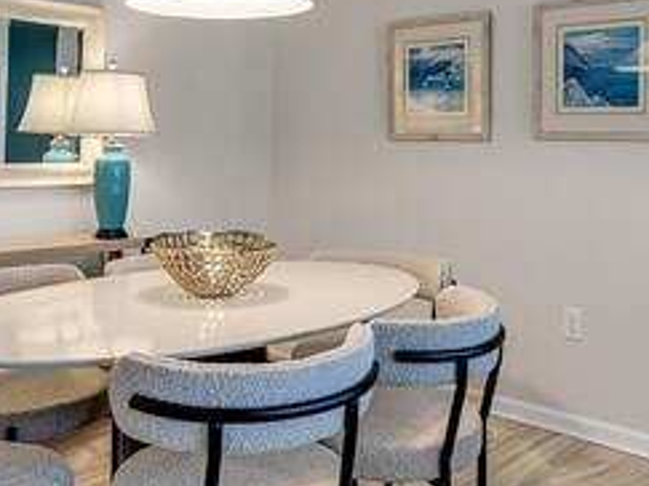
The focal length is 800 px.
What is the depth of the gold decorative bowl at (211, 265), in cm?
217.0
